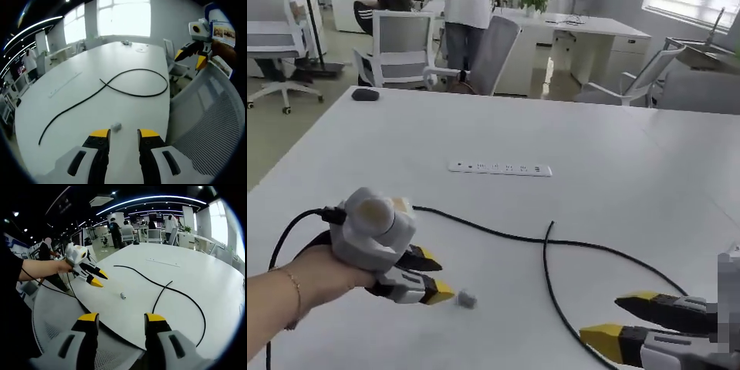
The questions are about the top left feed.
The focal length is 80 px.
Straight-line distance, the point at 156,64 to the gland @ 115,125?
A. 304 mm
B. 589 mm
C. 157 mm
B
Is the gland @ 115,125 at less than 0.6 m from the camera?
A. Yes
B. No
A
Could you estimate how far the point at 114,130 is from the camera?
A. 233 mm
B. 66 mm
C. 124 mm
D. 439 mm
A
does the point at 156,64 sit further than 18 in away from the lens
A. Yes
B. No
A
